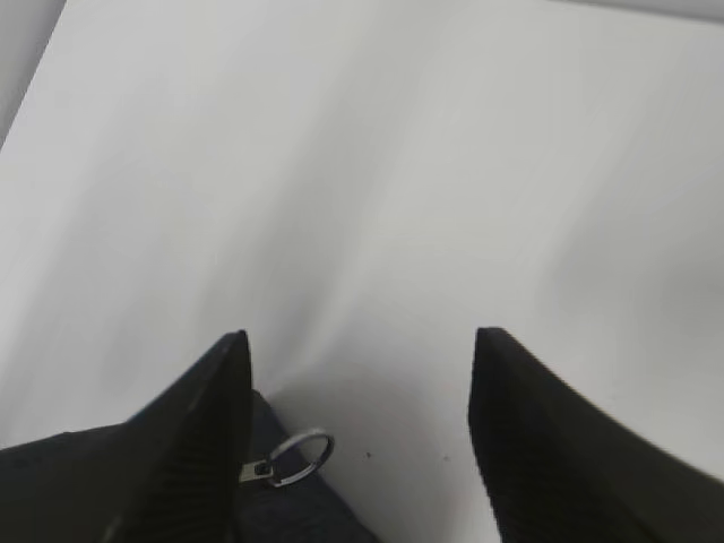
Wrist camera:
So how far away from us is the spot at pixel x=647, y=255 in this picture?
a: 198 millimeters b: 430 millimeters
a

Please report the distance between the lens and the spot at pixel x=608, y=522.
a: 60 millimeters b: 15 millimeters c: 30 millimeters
a

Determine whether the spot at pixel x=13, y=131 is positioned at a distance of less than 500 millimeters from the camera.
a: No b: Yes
a

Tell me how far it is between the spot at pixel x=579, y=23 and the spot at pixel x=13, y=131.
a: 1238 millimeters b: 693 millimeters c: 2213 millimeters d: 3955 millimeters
b

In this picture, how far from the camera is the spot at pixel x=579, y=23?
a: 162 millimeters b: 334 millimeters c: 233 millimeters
c

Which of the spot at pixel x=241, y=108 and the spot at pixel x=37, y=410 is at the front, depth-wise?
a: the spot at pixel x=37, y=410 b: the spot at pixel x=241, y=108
b

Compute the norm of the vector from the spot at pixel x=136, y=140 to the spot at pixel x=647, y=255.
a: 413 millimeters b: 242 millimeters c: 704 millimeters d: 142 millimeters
a

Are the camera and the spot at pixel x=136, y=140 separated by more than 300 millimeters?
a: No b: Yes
b

